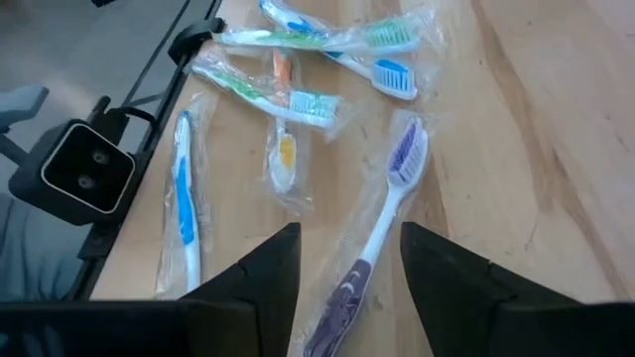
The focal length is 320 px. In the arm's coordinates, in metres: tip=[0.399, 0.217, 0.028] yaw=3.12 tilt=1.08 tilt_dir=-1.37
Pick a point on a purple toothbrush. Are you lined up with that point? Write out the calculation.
Purple toothbrush: pixel (386, 214)
Spot straight below the gripper: (370, 265)
Offset right in the picture ≈ 0.010 m
Offset up in the picture ≈ 0.021 m
Picture right, in the arm's axes = (cos(yaw), sin(yaw)) = (cos(3.12), sin(3.12)) = (-1.000, 0.022)
Picture up, in the arm's axes = (-sin(yaw), cos(yaw)) = (-0.022, -1.000)
Move = offset right * picture right + offset up * picture up = 0.010 * (-1.000, 0.022) + 0.021 * (-0.022, -1.000) = (-0.010, -0.021) m
New position = tip + move = (0.399, 0.217) + (-0.010, -0.021) = (0.389, 0.196) m
Length of the move = sqrt((-0.010)^2 + (-0.021)^2) = 0.023 m
Lined up (within 0.02 m)? 0.023 >= 0.02, so no
